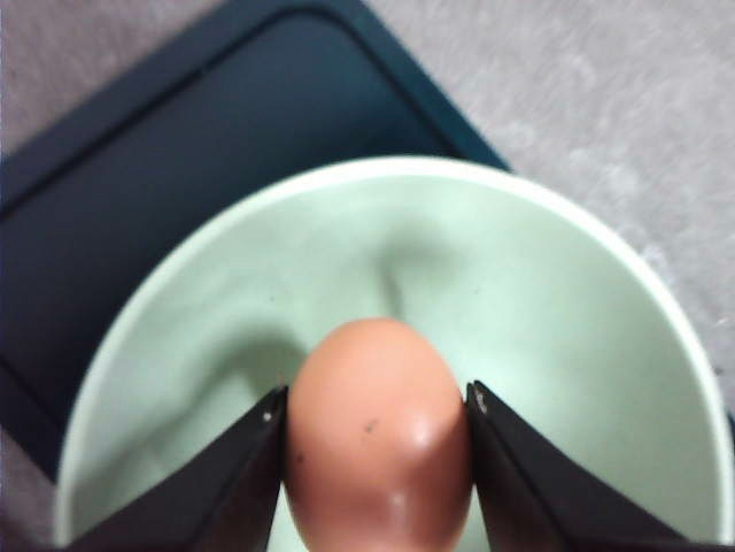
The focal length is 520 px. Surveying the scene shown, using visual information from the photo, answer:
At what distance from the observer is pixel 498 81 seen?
7.31 inches

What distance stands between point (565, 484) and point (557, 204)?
6.0cm

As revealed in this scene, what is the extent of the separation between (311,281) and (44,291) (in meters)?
0.08

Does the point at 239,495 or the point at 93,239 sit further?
the point at 93,239

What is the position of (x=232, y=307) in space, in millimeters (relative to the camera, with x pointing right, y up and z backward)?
(-35, -8, -123)

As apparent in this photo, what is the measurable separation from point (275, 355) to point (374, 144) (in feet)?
0.25

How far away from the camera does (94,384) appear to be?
0.330 ft

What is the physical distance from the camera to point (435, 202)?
12.1cm

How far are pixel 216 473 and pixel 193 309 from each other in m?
0.04

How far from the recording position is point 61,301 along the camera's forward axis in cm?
15.4

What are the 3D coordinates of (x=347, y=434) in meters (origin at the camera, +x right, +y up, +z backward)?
(-0.006, -0.029, -0.096)

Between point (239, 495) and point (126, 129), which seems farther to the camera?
point (126, 129)

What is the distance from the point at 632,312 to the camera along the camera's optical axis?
0.396ft

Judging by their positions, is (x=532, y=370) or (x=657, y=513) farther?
(x=532, y=370)

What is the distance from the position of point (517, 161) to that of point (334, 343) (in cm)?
10.7

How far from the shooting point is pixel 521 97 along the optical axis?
18.6 cm

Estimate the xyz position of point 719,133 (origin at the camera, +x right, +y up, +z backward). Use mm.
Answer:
(126, 53, -196)

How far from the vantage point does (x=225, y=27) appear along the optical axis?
16.6 cm

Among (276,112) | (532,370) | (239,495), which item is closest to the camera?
(239,495)

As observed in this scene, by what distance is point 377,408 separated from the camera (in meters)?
0.10

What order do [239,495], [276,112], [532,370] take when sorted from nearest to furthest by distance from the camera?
[239,495] → [532,370] → [276,112]

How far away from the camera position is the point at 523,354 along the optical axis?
0.15m
